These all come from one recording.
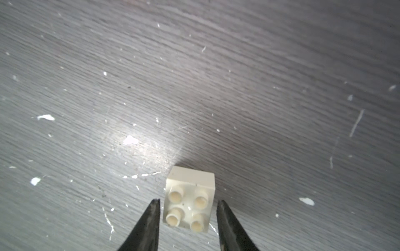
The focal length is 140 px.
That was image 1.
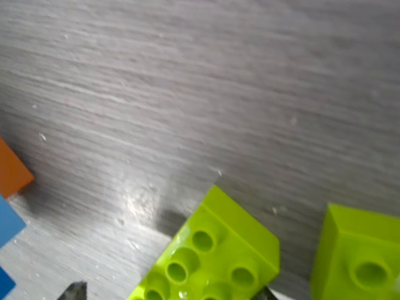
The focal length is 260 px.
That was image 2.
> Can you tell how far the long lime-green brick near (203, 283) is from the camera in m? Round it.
Roughly 0.09 metres.
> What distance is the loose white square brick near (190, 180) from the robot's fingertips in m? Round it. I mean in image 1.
The loose white square brick near (190, 180) is 0.02 metres away.
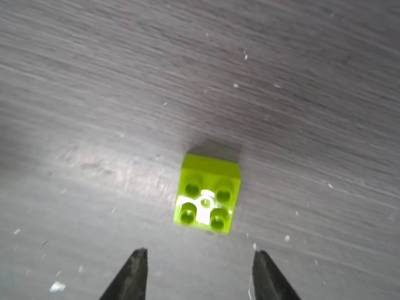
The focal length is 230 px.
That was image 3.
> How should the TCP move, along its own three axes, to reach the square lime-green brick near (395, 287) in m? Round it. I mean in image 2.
0.05 metres to the right, 0.03 metres up and 0.02 metres back, relative to the hand.
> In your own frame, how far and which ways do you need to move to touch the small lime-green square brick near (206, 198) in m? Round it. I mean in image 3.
0.01 metres to the left, 0.01 metres up and 0.03 metres forward, relative to the hand.
